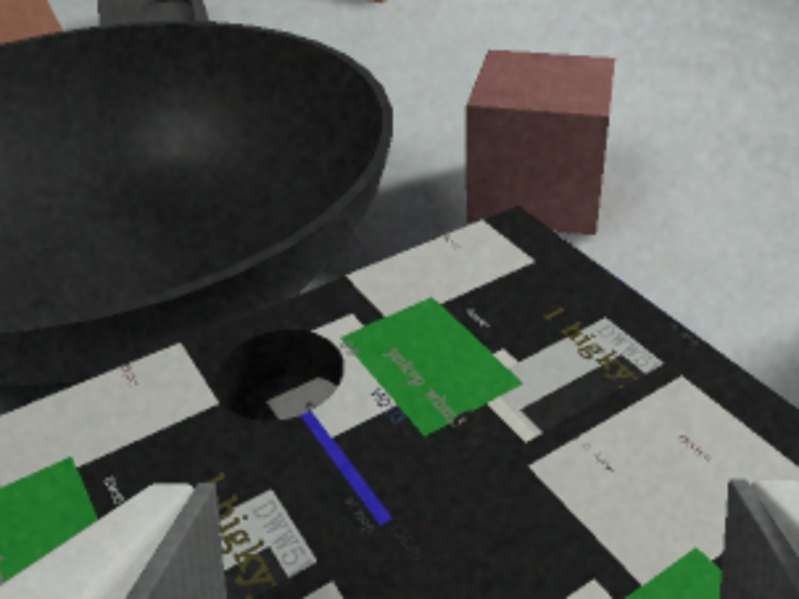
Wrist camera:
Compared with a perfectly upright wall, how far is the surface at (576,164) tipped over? About 0°.
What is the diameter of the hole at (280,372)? About 2.4 cm.
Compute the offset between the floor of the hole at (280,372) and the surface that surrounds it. About 1.3 cm.
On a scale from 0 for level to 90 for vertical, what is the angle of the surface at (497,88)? About 0°.
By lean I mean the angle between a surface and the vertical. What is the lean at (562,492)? About 90°.
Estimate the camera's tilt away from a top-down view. About 50°.
